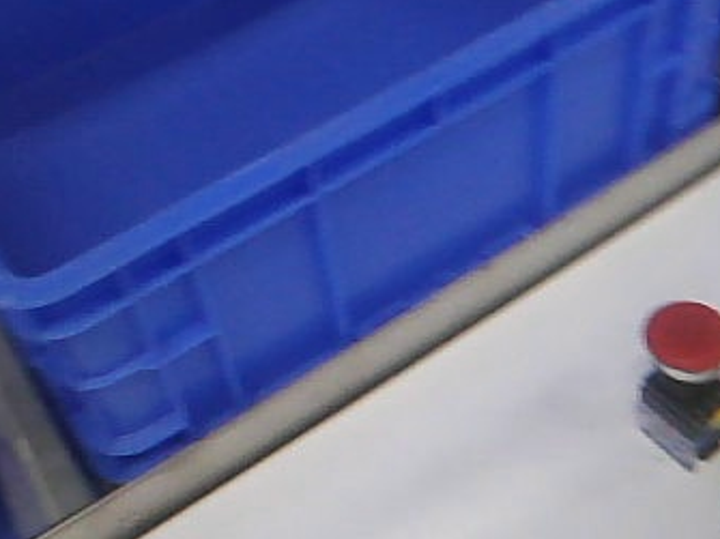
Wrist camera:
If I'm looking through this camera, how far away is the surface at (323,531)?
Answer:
20.3 in
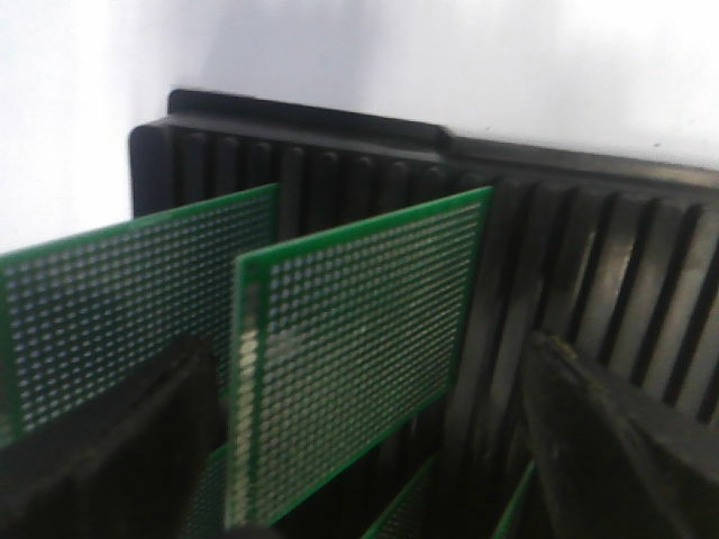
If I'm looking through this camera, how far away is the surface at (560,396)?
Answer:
3.8 in
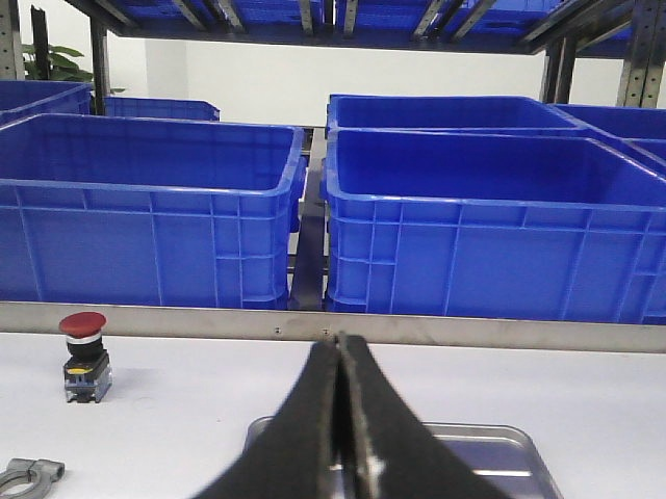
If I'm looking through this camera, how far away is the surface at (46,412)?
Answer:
17.9 in
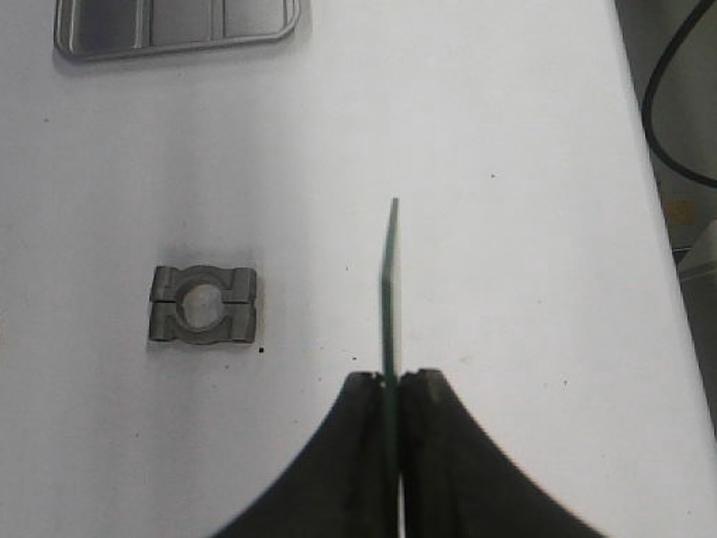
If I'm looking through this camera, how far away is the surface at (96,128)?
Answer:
15.8 in
